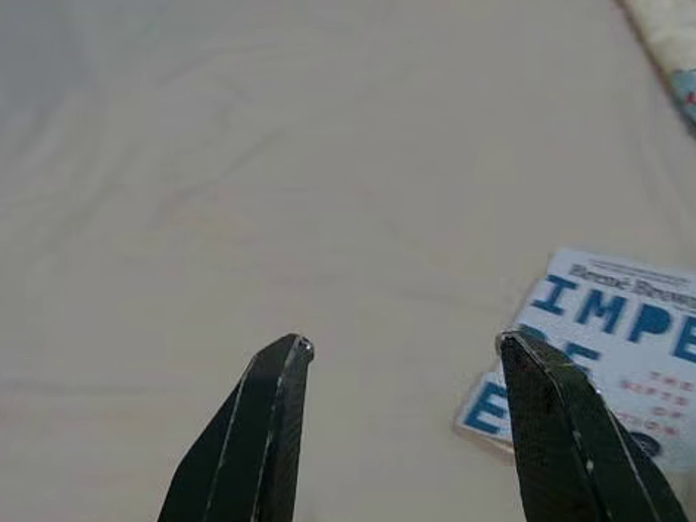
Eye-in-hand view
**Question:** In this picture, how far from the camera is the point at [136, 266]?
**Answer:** 52 cm.

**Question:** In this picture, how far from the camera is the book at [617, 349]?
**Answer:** 44 cm.

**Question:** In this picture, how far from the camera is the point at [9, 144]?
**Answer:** 61 cm.

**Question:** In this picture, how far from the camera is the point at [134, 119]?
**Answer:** 64 cm.

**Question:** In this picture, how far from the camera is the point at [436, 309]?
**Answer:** 49 cm.

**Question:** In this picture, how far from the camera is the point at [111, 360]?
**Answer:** 46 cm.

